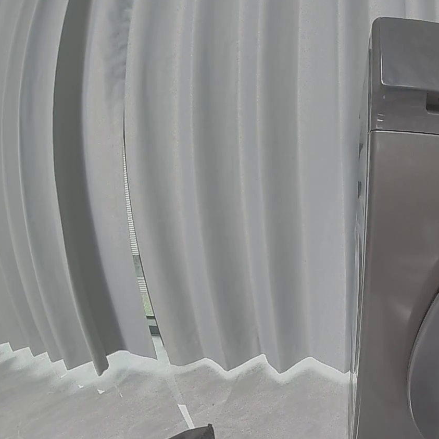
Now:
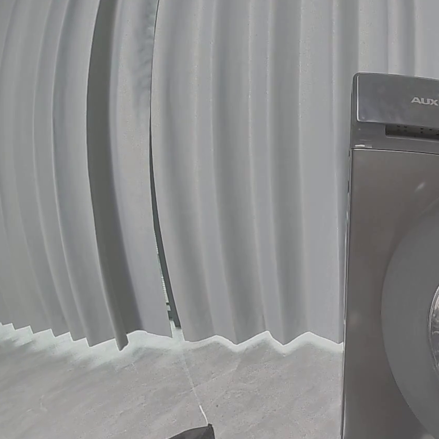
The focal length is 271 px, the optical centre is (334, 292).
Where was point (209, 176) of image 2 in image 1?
[191, 177]
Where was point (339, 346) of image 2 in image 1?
[345, 375]
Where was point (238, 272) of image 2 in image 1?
[228, 288]
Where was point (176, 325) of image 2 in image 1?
[161, 346]
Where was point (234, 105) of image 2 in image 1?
[220, 92]
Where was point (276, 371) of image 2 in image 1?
[272, 404]
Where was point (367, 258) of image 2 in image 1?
[391, 300]
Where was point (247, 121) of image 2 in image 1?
[236, 110]
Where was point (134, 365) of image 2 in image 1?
[117, 389]
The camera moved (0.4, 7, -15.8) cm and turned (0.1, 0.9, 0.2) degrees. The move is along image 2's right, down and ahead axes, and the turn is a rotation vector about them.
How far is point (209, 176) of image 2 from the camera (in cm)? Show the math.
Same point in image 1: (191, 177)
Lens distortion: too large to triangulate
Depth ≈ 87.7 cm
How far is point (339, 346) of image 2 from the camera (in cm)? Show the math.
Same point in image 1: (345, 375)
Lens distortion: small
Without the rotation = (345, 375) rotated by (-0.1, -0.9, -0.2) degrees = (341, 375)
Disparity in y = 375 - 346 = 29 px
Pixels from centre = 375 - 292 = 83 px
Depth = (focal length * move down - pixels from centre * move ahead) / disparity = (271 * 7 - 83 * (-15.8)) / 29 = (1897 - (-1311.4)) / 29 = 3208.4 / 29 = 110.6 cm
